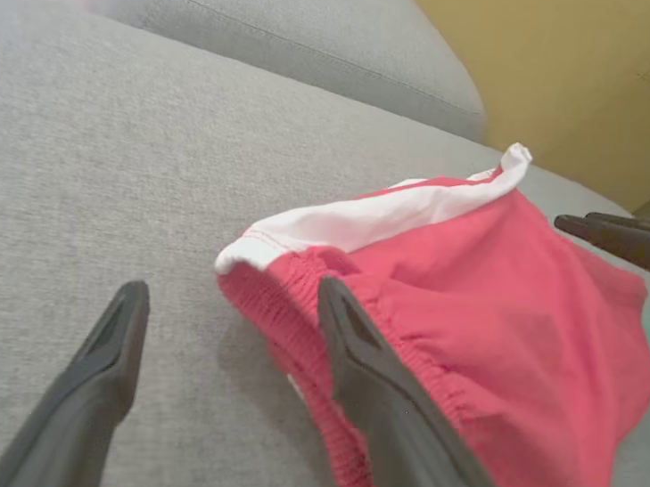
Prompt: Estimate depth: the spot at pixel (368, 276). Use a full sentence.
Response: Relative to the camera, the spot at pixel (368, 276) sits at a depth of 6.2 inches.

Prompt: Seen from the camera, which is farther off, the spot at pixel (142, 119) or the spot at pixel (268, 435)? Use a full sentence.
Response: Checking the spot at pixel (142, 119) against the spot at pixel (268, 435), the farther from the camera turns out to be the spot at pixel (142, 119).

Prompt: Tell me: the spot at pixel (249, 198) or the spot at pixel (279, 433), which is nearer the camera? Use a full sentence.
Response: Of the spot at pixel (249, 198) and the spot at pixel (279, 433), nearest the camera position is the spot at pixel (279, 433).

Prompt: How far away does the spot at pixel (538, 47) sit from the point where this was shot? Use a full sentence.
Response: The spot at pixel (538, 47) is at a depth of 29.4 inches.

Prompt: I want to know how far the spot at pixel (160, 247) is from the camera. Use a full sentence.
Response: In this image, the depth of the spot at pixel (160, 247) is roughly 6.7 inches.

